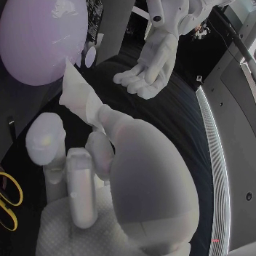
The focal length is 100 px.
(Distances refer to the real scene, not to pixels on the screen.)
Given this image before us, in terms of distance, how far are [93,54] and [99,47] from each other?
1.84 inches

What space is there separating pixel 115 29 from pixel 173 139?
0.934 m

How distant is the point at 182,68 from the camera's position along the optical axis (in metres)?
2.126

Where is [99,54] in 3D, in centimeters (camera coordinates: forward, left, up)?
(44.9, 14.4, 31.4)

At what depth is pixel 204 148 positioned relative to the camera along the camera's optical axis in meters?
1.250

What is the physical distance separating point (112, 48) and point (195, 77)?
8.192ft

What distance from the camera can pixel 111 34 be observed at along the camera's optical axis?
0.443 metres

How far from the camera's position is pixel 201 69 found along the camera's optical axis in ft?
6.425

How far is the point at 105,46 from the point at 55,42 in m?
0.471

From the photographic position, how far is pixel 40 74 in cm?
10.1

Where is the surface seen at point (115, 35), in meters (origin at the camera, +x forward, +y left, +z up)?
(0.487, 0.067, 0.445)

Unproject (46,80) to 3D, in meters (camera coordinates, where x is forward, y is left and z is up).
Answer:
(0.118, 0.131, 0.066)

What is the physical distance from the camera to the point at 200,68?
1957mm

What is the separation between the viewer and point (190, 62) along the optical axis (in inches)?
78.13

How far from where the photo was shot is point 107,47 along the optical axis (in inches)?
19.47

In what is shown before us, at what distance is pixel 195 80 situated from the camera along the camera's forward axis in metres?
2.137
